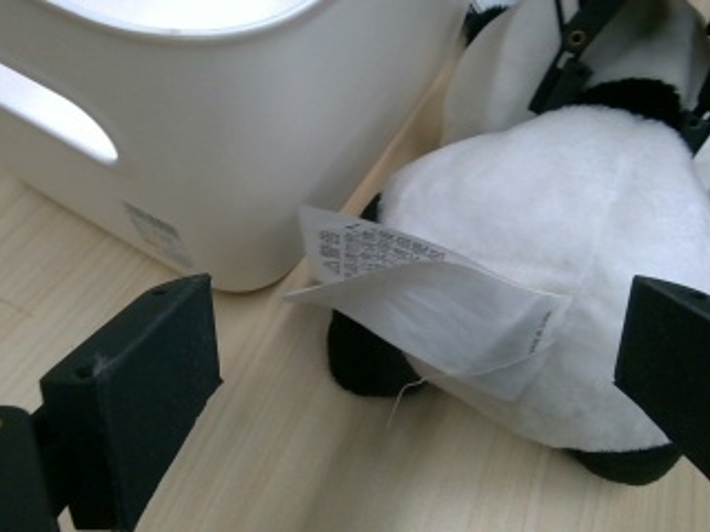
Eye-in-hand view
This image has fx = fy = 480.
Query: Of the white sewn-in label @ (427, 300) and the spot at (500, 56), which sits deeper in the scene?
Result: The spot at (500, 56).
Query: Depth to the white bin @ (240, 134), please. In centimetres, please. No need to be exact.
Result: 14 cm.
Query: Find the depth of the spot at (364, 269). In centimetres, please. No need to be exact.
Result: 15 cm.
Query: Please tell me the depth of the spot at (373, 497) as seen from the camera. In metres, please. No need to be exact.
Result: 0.20 m.
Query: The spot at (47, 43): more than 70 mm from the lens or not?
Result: Yep.
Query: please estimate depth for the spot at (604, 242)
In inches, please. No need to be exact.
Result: 6 in.
